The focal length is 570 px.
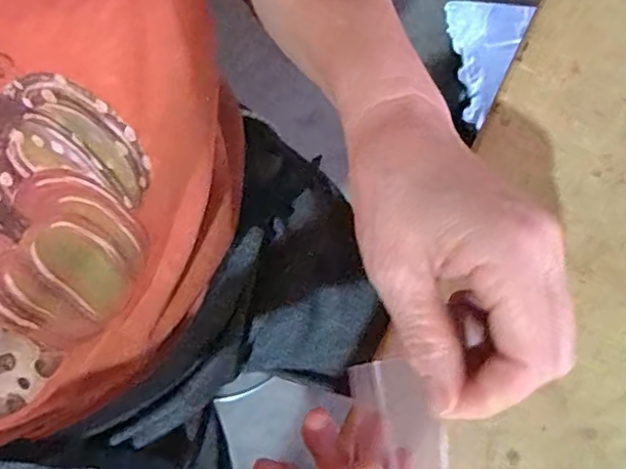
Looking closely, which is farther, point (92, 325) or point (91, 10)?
point (92, 325)

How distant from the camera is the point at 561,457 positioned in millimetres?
264

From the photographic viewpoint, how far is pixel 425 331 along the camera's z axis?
0.678 ft

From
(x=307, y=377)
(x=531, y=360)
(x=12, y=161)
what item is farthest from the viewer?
(x=307, y=377)

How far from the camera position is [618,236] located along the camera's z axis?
0.283 meters

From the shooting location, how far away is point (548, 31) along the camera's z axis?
1.018 feet

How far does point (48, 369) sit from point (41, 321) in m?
0.028

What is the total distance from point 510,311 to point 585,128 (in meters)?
0.157

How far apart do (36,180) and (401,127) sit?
0.151m

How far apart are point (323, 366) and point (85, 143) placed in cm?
32.2

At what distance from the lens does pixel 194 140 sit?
0.987 ft

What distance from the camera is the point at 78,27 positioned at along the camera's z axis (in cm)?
22.8

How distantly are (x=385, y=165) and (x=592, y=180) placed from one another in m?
0.141

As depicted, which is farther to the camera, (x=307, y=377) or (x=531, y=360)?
(x=307, y=377)

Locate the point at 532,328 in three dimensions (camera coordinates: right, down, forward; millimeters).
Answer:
(73, 31, 185)

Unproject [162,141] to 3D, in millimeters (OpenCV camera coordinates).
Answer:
(-71, -44, 285)

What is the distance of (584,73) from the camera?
303 millimetres

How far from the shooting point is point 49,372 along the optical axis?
0.983ft

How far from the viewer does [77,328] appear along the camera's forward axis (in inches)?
11.72

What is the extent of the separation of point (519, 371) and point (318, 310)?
305mm

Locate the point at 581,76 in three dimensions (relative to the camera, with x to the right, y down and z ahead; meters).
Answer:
(0.147, -0.087, 0.303)

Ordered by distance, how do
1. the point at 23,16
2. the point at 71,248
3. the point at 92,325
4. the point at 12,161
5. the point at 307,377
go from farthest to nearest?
the point at 307,377 → the point at 92,325 → the point at 71,248 → the point at 12,161 → the point at 23,16

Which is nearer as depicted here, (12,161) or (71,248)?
(12,161)
